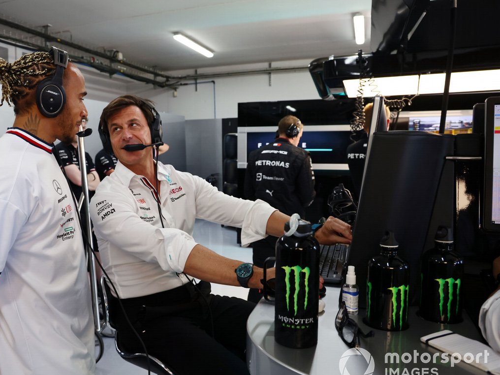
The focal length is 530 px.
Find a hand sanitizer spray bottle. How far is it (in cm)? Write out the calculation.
Position in the image: (350, 292)
Edge pixels: (350, 266), (352, 314)
Size in pixels = √((352 − 350)² + (314 − 266)²) = 48 px
Real size ≈ 11.2 cm
Depth = focal length × real size ÷ size in pixels = 530 × 11.2 ÷ 48 = 123.7 cm
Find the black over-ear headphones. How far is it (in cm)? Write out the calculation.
Position in the image: (53, 87)
Edge pixels: (47, 117), (60, 49)
Size in pixels = √((60 − 47)² + (117 − 49)²) = 69 px
Real size ≈ 19.4 cm
Depth = focal length × real size ÷ size in pixels = 530 × 19.4 ÷ 69 = 149.0 cm
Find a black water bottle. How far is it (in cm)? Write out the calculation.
Position in the image: (296, 286)
Edge pixels: (296, 217), (296, 347)
Size in pixels = 347 − 217 = 130 px
Real size ≈ 27.7 cm
Depth = focal length × real size ÷ size in pixels = 530 × 27.7 ÷ 130 = 112.9 cm
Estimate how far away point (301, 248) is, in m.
1.114
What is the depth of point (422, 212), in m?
1.269
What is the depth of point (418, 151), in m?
1.232
